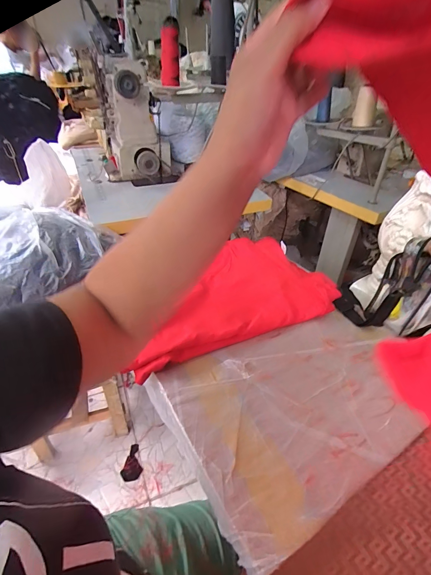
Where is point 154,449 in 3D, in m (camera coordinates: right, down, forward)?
(-0.211, 0.562, 1.064)

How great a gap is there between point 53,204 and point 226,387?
662 millimetres

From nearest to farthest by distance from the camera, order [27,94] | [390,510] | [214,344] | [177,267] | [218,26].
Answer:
1. [177,267]
2. [390,510]
3. [214,344]
4. [218,26]
5. [27,94]

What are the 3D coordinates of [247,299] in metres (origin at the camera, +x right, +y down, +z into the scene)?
(0.074, 0.027, 0.706)

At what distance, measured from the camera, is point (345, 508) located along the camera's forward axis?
1.306ft

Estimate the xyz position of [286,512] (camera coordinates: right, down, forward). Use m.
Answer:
(0.090, 0.286, 0.389)

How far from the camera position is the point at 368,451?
0.46m

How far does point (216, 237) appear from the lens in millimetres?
258

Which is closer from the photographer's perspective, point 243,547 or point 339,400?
point 243,547

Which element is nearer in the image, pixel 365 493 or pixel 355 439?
pixel 365 493

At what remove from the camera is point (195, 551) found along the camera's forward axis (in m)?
0.47

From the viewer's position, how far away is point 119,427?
3.467 ft

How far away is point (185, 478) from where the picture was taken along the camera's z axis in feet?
3.30

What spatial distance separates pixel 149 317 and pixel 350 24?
0.891 ft

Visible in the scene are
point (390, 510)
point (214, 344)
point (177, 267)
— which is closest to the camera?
point (177, 267)

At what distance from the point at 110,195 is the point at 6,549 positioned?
0.89 metres

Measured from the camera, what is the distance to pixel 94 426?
3.674 feet

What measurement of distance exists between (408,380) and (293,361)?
0.669 ft

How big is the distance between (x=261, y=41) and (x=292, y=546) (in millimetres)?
496

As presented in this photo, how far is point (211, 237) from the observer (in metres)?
0.26

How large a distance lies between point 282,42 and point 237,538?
1.586ft

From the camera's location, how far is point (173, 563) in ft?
1.41
